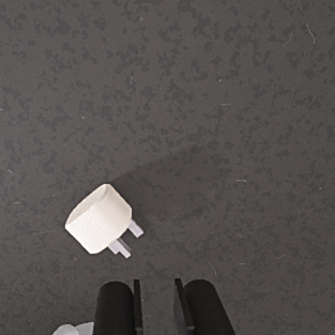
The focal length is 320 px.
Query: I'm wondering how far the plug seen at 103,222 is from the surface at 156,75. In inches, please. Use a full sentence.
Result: The distance from the surface at 156,75 to the plug seen at 103,222 is 4.2 inches.
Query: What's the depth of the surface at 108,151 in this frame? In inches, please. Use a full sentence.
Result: The estimated depth of the surface at 108,151 from the camera is 9.3 inches.
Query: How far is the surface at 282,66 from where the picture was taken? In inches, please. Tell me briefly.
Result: The camera depth at the surface at 282,66 is 9.2 inches.
